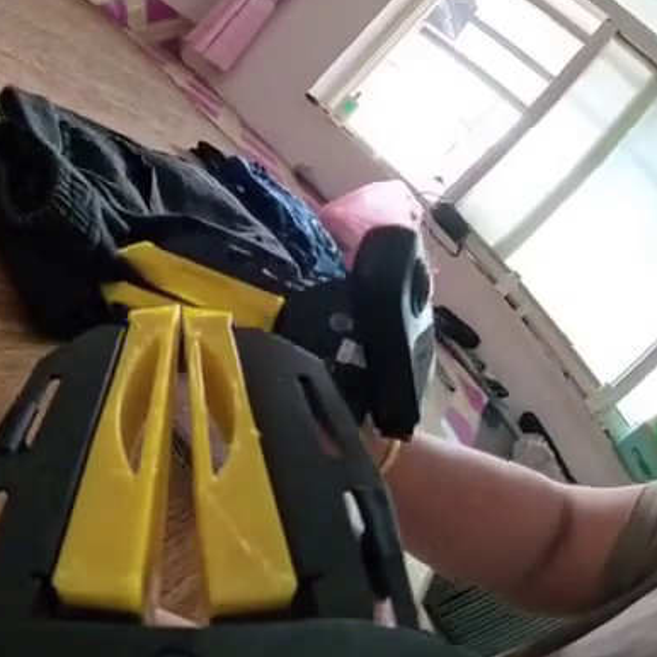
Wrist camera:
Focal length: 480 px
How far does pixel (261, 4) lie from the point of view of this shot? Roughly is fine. Around 2.5 m.
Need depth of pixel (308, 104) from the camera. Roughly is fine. Its depth is about 2.6 m.
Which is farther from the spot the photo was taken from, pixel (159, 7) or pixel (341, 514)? I'd go with pixel (159, 7).
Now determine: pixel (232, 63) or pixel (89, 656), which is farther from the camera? Pixel (232, 63) is the more distant one.
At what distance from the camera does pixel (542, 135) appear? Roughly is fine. I'd say 2.4 m.
